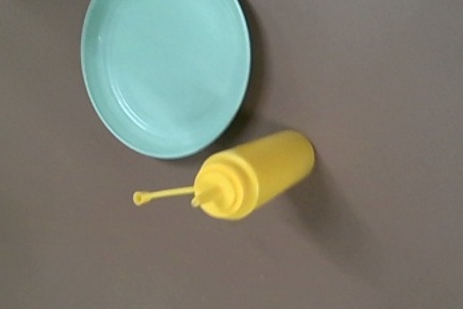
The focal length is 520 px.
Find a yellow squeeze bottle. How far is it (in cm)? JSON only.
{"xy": [245, 176], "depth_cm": 35.5}
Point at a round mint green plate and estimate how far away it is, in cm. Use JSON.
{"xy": [165, 36], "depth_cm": 51.6}
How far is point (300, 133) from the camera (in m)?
0.468
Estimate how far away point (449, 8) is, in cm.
39.1
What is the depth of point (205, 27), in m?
0.492
